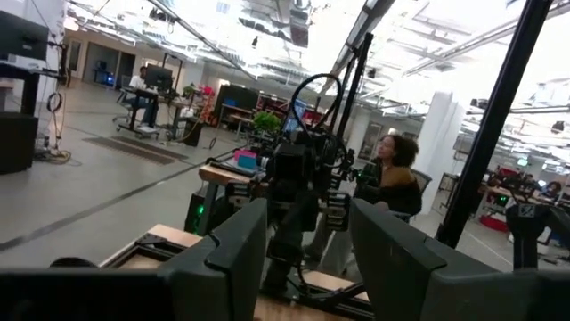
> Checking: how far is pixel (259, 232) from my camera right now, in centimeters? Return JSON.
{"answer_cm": 8.3}
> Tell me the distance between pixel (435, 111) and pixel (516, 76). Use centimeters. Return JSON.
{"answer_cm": 475.0}
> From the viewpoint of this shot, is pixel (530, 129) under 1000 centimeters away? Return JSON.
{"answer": true}
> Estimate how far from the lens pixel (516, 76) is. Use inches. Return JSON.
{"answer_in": 23.6}
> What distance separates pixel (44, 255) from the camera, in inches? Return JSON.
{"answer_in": 72.0}
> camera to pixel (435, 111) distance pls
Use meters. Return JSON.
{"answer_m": 4.836}
